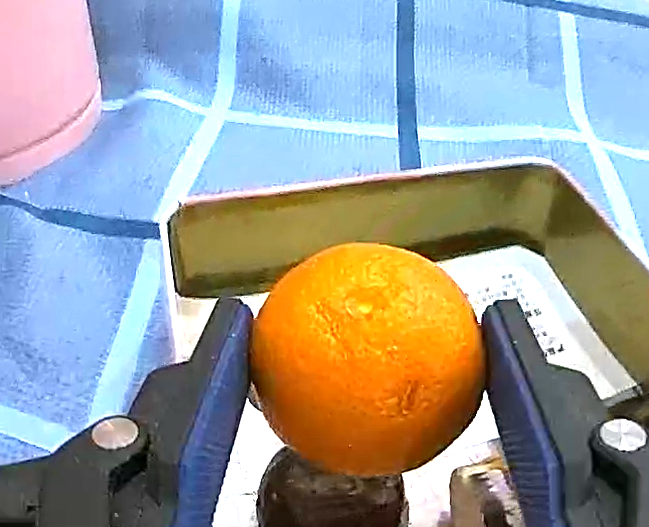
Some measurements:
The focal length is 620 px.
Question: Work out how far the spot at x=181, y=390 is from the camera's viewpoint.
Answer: 94 millimeters

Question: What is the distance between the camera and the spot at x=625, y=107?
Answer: 336 millimeters

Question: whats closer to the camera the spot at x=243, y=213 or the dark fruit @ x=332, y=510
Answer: the dark fruit @ x=332, y=510

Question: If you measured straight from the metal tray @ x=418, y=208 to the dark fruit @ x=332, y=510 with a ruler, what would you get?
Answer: 125 millimeters

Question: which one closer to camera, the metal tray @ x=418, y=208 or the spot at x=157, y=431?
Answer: the spot at x=157, y=431

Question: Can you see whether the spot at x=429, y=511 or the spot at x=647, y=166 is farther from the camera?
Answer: the spot at x=647, y=166

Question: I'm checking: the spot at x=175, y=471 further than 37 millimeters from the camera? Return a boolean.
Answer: true

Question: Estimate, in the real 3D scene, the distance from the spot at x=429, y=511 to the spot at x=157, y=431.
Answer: 114 millimeters

